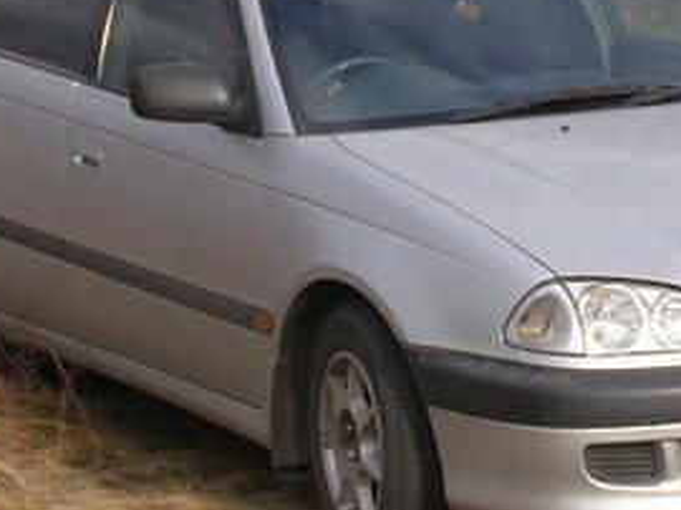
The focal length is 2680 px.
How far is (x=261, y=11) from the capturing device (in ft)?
21.5

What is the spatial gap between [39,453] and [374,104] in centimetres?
150

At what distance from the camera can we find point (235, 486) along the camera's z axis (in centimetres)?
695

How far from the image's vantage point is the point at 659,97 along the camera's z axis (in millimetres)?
6429

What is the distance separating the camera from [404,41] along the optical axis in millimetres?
6496

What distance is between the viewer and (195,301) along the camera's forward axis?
6.55 meters

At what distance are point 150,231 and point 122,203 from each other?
0.48 ft

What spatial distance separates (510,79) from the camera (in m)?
6.43

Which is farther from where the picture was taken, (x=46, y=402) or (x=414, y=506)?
(x=46, y=402)

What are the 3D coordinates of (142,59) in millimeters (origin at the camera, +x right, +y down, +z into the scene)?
(-512, -506, 6960)

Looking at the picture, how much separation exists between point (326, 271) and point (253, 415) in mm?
606

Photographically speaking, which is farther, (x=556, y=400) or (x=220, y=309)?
(x=220, y=309)

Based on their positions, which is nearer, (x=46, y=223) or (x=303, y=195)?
(x=303, y=195)

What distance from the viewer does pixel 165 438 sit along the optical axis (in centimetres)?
749

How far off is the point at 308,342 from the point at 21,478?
1.02 m

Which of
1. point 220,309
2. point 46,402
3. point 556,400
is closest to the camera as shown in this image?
point 556,400

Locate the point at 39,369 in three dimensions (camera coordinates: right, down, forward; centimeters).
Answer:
(-90, 34, 808)

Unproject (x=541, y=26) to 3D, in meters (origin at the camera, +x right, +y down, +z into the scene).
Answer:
(0.50, -0.57, 6.65)

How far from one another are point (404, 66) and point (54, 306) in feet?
4.55

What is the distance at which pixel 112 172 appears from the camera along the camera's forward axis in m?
6.85

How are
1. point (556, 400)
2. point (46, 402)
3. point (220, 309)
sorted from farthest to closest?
1. point (46, 402)
2. point (220, 309)
3. point (556, 400)

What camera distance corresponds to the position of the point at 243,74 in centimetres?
646

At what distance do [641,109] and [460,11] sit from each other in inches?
22.0
